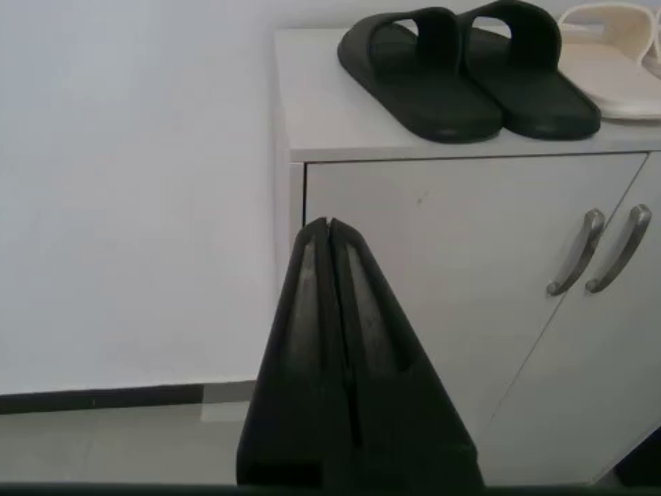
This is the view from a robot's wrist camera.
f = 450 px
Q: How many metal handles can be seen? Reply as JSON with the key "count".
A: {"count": 2}
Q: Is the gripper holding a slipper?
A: No, its jaws are closed and empty.
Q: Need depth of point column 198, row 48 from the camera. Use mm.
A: Point column 198, row 48 lies at roughly 555 mm from the camera.
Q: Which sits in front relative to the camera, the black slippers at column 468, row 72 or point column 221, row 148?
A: In this photo, of the black slippers at column 468, row 72 and point column 221, row 148, the one closer to the camera is the black slippers at column 468, row 72.
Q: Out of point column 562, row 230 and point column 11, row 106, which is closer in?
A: Out of point column 562, row 230 and point column 11, row 106, closest to the camera is point column 562, row 230.
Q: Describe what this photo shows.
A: A white cabinet with curved metal handles stands beside a pale wall with a dark baseboard. Dark and cream slippers rest on top of the cabinet. The closed dark jaws of a gripper reach up from the bottom of the view.
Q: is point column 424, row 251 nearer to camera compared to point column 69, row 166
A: Yes.
